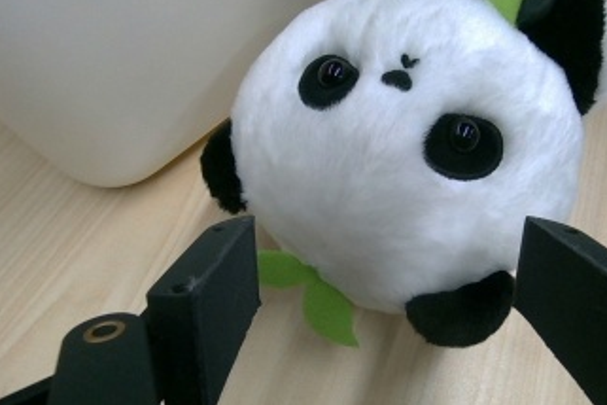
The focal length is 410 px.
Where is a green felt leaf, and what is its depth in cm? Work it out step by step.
Pixel: (328, 307)
Opposite edges: (307, 291), (357, 341)
Span in pixels = √((357 − 307)² + (341 − 291)²) = 71 px
Real span ≈ 3.2 cm
Distance = focal length × real span / span in pixels = 410 × 3.2 / 71 = 18.5 cm
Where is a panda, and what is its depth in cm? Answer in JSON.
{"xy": [392, 148], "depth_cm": 12.4}
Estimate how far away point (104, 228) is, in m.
0.21
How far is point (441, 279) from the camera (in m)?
0.14
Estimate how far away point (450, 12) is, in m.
0.12
